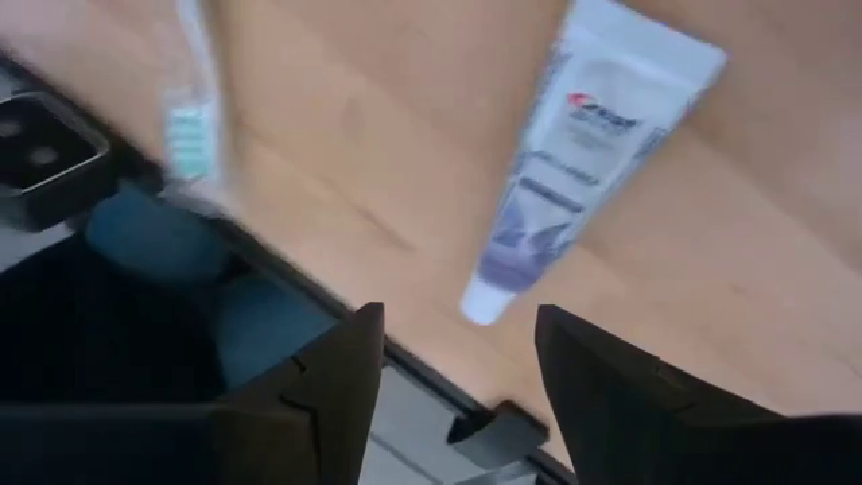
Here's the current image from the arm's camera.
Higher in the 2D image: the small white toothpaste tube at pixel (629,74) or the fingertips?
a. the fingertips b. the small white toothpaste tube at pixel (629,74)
b.
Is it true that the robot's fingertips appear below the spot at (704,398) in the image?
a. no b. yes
a.
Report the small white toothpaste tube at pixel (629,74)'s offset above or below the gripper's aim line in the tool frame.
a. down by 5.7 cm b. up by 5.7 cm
b.
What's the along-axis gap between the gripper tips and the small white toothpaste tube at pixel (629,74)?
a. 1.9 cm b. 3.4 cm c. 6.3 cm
a.
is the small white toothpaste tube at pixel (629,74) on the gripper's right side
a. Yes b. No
a.
